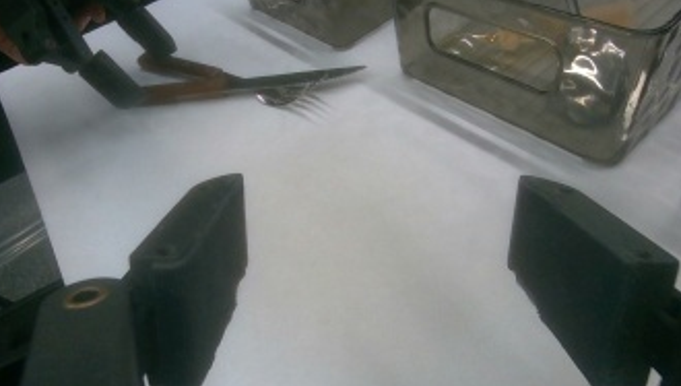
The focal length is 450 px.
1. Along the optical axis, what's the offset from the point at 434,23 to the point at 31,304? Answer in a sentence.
With the point at 434,23 set to zero depth, the point at 31,304 sits at 14.1 cm.
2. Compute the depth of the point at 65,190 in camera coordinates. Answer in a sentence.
The estimated depth of the point at 65,190 from the camera is 30.3 cm.
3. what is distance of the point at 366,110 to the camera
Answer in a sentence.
The camera is separated from the point at 366,110 by 29.2 cm.
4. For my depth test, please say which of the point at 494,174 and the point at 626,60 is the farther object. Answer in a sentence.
Checking the point at 494,174 against the point at 626,60, the farther from the camera turns out to be the point at 494,174.
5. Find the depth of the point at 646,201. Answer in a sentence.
The range from the camera to the point at 646,201 is 20.7 cm.
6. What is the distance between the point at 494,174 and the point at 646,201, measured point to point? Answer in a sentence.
Taking depth into account, the point at 494,174 and the point at 646,201 are 6.9 cm apart.
